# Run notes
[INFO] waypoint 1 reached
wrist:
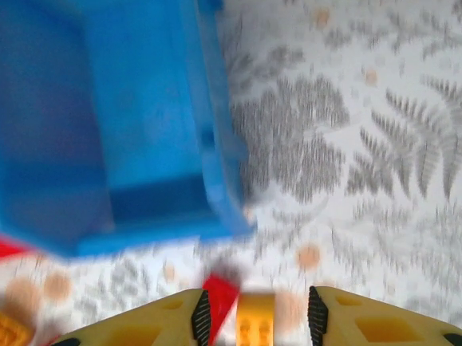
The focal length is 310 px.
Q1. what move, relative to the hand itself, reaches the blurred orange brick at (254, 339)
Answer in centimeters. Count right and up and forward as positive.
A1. (-0.1, -15.6, 11.0)

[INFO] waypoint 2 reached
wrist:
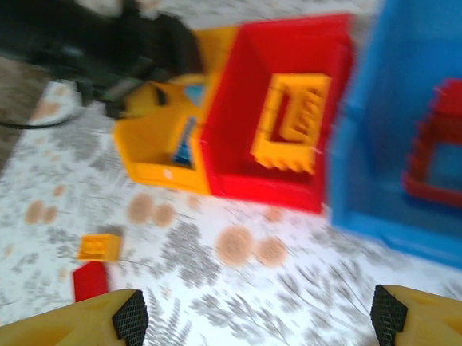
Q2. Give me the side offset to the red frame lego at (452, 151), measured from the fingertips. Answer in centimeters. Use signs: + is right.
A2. 17.5

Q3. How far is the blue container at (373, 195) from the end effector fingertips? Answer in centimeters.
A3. 22.2

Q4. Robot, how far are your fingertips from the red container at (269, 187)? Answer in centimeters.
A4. 19.7

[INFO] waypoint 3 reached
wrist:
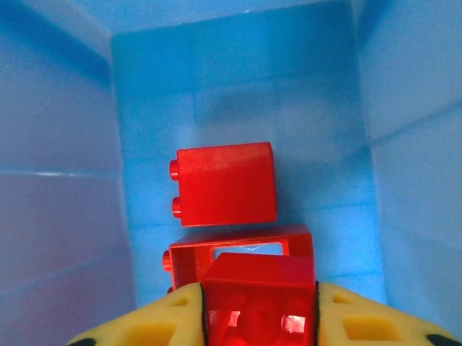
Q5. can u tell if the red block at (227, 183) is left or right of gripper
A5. left

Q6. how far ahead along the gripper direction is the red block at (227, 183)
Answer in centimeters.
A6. 4.3

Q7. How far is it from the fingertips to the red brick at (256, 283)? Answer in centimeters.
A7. 1.6

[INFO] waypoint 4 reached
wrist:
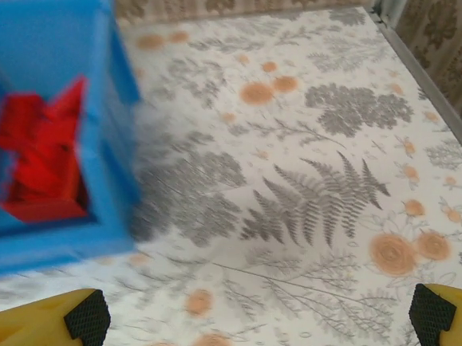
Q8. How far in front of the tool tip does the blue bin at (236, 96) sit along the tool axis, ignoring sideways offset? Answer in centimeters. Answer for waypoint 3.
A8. 9.1

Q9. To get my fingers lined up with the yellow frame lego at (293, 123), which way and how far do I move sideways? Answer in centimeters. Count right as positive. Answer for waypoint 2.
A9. 3.9

